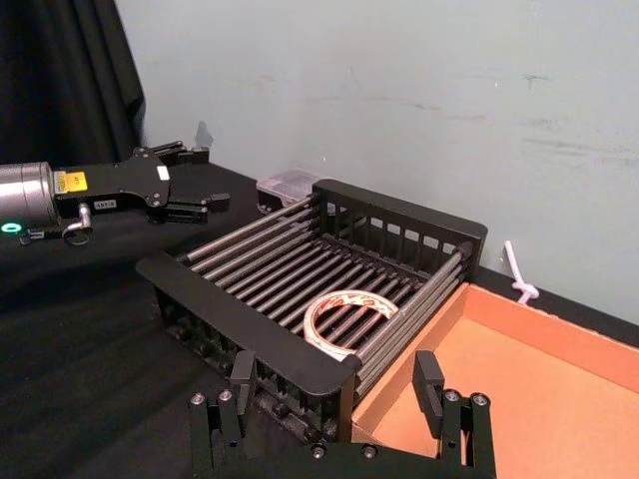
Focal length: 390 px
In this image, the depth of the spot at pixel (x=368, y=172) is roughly 56.8 centimeters.
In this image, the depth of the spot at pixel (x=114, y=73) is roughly 89.8 centimeters.
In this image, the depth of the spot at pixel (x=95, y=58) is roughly 87.1 centimeters.
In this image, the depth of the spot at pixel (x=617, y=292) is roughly 40.3 centimeters.
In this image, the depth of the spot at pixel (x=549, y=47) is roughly 36.6 centimeters.
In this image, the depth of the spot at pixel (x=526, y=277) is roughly 46.1 centimeters.
